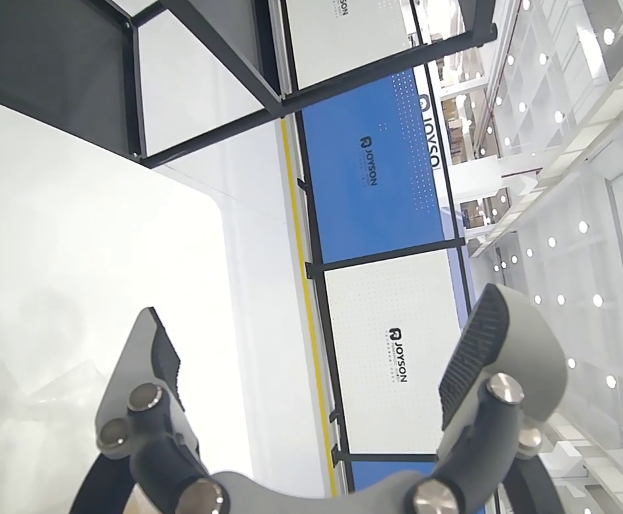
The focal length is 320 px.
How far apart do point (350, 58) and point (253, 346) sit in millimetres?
2299

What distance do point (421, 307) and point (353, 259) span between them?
59.2cm

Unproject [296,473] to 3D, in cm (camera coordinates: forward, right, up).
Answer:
(177.5, -10.3, -126.5)

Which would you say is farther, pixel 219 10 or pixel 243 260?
pixel 243 260

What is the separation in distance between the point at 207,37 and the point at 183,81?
126.6cm

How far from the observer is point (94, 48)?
69.6 centimetres

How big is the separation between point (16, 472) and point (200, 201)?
0.380 meters

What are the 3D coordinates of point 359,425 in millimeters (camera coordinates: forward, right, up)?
(2214, 320, -1231)

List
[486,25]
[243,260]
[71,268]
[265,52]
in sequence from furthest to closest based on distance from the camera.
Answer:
[243,260], [265,52], [486,25], [71,268]

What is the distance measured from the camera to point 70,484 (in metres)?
0.275

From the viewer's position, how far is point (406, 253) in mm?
2239

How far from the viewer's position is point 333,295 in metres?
2.394

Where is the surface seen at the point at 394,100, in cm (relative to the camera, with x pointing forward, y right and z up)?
(238.6, 59.7, 114.3)

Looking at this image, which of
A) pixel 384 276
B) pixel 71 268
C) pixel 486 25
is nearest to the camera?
pixel 71 268

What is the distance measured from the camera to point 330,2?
2664 mm

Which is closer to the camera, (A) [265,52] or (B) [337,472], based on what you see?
(A) [265,52]

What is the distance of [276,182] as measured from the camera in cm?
222.5

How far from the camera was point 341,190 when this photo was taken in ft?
8.046

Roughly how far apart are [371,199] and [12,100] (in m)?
2.047

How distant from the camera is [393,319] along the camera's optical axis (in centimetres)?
221.8

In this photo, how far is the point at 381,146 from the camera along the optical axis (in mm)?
2379

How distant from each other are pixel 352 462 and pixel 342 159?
7.311ft

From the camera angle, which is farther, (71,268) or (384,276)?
(384,276)
